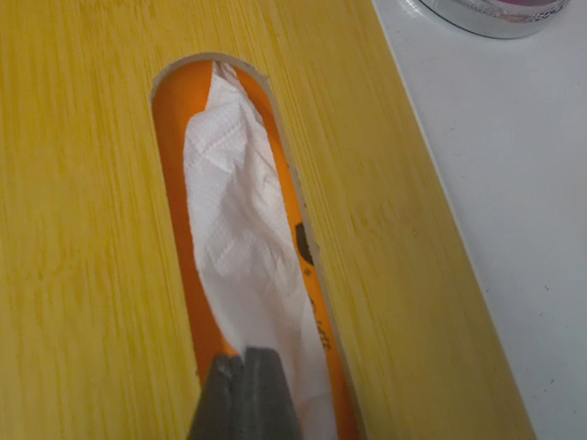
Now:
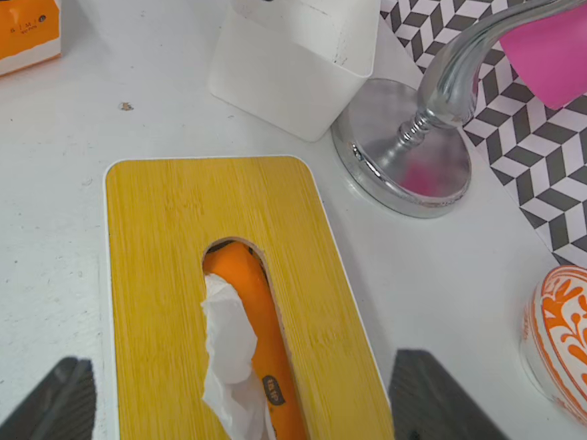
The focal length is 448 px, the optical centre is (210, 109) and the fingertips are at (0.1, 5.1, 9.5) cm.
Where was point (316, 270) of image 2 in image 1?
[364, 105]
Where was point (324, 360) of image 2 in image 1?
[377, 253]
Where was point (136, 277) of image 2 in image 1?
[25, 128]
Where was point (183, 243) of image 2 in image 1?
[116, 66]
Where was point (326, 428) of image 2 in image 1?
[383, 369]
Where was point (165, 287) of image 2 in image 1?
[78, 143]
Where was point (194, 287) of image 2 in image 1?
[137, 142]
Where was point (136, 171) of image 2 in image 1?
out of view
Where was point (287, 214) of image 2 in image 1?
[309, 14]
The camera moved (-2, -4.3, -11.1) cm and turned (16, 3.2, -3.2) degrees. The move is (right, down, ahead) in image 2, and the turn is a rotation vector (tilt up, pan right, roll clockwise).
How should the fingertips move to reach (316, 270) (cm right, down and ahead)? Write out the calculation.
In image 1: (364, 105)
Lens distortion: small, but non-square pixels can throw off triangulation
Depth by eye ≈ 24.8 cm
Right of the camera ≈ 5.8 cm
Down from the camera ≈ 8.3 cm
From the fingertips = (right, down, depth) − fingertips = (5.8, 8.3, 24.8) − (0.1, 5.1, 9.5) = (5.7, 3.2, 15.3) cm
Between the fingers? no
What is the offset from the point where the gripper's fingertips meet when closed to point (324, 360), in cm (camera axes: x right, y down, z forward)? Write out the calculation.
In image 1: (377, 253)
Lens distortion: small, but non-square pixels can throw off triangulation
Depth by eye ≈ 22.0 cm
Right of the camera ≈ 5.5 cm
Down from the camera ≈ 11.5 cm
From the fingertips = (right, down, depth) − fingertips = (5.5, 11.5, 22.0) − (0.1, 5.1, 9.5) = (5.4, 6.4, 12.5) cm
Between the fingers? no
